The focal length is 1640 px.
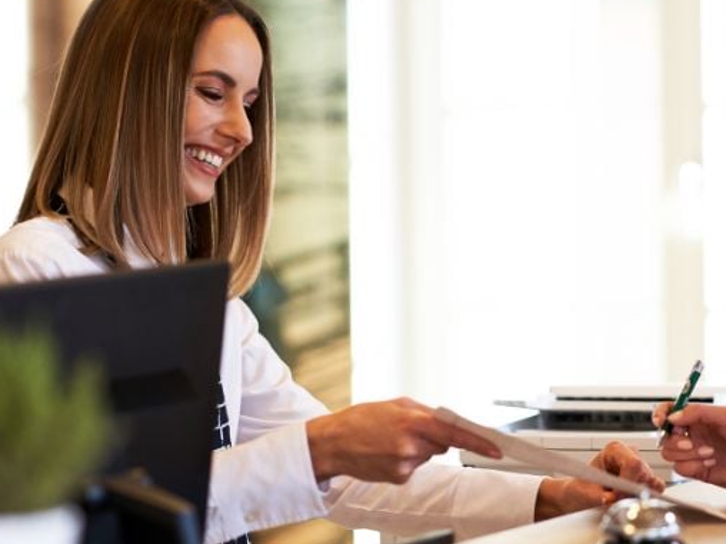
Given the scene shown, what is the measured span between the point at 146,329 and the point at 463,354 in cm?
421

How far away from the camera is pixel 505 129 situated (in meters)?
5.50

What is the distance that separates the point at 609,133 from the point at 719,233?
1.63 ft

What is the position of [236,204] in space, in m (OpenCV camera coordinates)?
(-0.20, -0.10, 2.57)

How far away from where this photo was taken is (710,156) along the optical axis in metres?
5.11

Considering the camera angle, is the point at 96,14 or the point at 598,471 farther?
the point at 96,14

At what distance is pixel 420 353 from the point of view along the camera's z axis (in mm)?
5690

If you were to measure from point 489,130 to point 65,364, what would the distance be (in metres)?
4.23

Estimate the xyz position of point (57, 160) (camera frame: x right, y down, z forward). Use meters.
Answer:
(-0.42, -0.15, 2.29)

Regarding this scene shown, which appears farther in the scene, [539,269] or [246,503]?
[539,269]

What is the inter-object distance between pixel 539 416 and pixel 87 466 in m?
2.14

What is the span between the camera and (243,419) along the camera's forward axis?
250 centimetres

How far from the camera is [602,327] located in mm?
5342

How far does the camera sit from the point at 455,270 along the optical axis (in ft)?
18.5

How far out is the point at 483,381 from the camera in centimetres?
560

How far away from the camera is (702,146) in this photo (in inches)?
201

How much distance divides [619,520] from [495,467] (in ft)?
4.33

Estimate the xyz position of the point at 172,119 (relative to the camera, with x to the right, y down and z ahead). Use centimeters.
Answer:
(-26, -21, 227)

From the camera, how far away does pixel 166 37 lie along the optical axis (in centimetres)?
231

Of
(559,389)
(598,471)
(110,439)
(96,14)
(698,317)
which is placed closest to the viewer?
(110,439)

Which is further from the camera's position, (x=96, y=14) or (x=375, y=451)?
(x=96, y=14)

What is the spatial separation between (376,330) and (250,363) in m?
3.15

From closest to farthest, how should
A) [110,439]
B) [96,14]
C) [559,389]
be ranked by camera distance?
[110,439], [96,14], [559,389]
